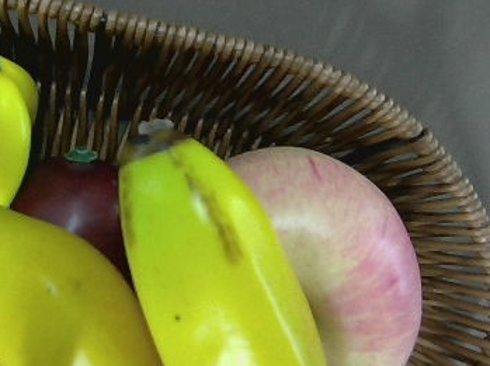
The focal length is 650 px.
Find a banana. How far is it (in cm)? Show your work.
Location: (223, 299)
Endpoints: (149, 324), (291, 271)
Span in the image = sqrt((291 - 149)**2 + (324 - 271)**2) = 152 px
Physical span ~ 3.5 cm
Distance from the camera = focal length * physical span / span in the image = 650 * 3.5 / 152 = 15.0 cm
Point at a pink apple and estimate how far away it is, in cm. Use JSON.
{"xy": [341, 232], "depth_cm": 17.6}
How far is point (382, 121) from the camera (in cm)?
20.3
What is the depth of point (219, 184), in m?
0.149
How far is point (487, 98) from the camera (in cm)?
24.6
